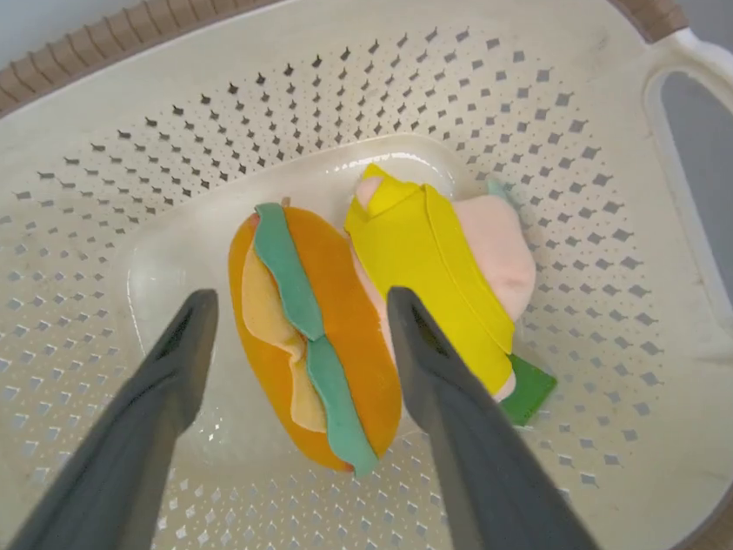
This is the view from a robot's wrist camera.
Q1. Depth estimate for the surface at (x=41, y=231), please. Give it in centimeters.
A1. 20.8cm.

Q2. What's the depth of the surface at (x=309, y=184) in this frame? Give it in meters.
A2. 0.277m.

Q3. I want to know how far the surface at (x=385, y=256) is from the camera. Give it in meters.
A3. 0.214m.

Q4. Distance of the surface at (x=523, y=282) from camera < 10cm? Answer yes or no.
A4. No.

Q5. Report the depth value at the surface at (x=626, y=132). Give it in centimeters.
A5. 18.2cm.

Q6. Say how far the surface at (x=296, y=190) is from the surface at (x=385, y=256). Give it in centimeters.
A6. 10.1cm.

